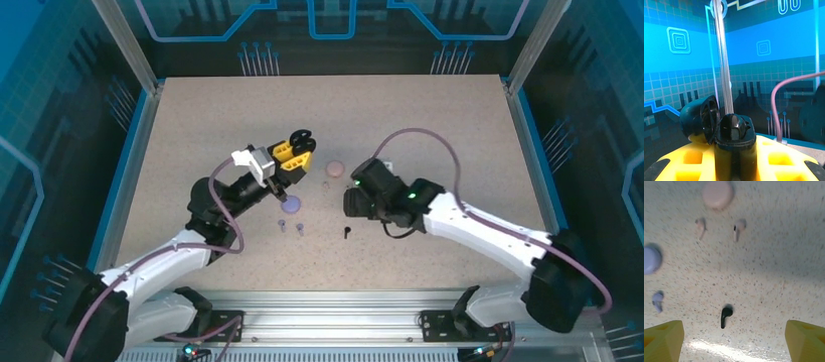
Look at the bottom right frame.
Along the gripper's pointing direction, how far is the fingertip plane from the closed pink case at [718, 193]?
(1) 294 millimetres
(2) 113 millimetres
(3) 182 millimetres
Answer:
(3) 182 millimetres
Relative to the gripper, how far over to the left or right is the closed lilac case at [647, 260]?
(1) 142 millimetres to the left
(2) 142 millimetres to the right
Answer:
(1) 142 millimetres to the left
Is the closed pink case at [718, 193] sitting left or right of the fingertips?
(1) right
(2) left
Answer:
(2) left
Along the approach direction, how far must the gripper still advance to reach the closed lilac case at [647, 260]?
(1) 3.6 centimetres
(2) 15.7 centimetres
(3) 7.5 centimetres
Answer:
(2) 15.7 centimetres
